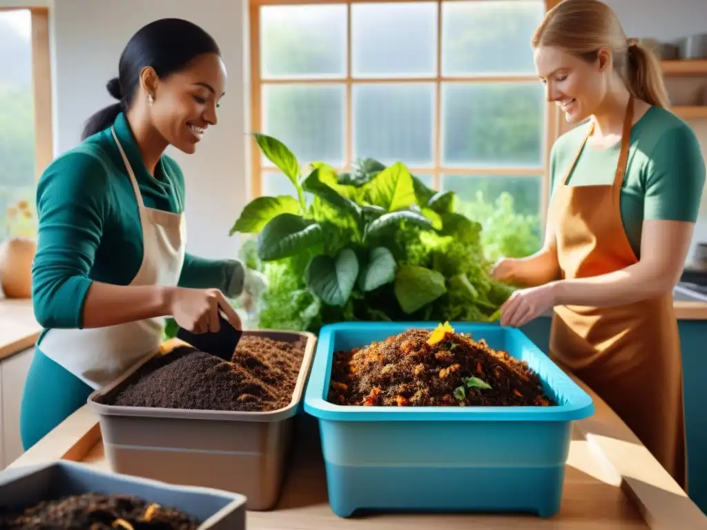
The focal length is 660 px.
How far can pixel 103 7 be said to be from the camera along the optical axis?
241cm

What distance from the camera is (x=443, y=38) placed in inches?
100

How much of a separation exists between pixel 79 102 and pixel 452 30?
143cm

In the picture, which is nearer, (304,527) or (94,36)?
(304,527)

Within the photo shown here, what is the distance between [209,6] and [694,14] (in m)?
1.73

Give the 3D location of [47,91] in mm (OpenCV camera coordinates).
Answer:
(-1184, -673, 2564)

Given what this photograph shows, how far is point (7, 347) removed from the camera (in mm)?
1871

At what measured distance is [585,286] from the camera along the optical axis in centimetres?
126

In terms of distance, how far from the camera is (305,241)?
1.43 meters

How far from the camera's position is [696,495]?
2.18m

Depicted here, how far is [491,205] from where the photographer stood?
246 cm

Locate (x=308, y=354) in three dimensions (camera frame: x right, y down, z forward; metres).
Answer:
(-0.08, 0.15, 1.13)

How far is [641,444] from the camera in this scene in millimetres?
1042

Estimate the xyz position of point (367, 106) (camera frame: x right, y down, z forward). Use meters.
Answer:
(0.06, -0.62, 2.59)

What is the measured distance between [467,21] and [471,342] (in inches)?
73.6

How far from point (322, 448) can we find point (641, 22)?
2124 mm

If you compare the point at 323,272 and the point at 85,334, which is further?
the point at 323,272

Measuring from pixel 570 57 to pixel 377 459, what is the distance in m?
0.92

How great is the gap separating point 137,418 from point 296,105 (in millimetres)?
1978

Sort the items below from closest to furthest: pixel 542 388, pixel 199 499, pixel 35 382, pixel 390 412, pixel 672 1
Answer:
pixel 199 499
pixel 390 412
pixel 542 388
pixel 35 382
pixel 672 1

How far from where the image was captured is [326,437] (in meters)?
0.82

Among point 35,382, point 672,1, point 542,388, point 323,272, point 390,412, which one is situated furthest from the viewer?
point 672,1

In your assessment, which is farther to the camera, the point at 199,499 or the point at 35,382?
the point at 35,382
